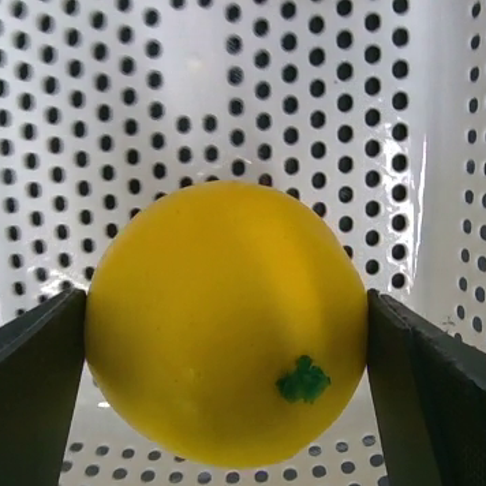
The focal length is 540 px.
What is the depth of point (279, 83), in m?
0.210
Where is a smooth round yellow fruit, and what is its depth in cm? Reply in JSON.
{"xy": [225, 283], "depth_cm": 12.2}
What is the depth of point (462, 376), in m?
0.090
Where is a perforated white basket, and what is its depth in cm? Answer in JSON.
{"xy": [12, 78], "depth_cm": 21.5}
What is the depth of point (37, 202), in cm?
22.5
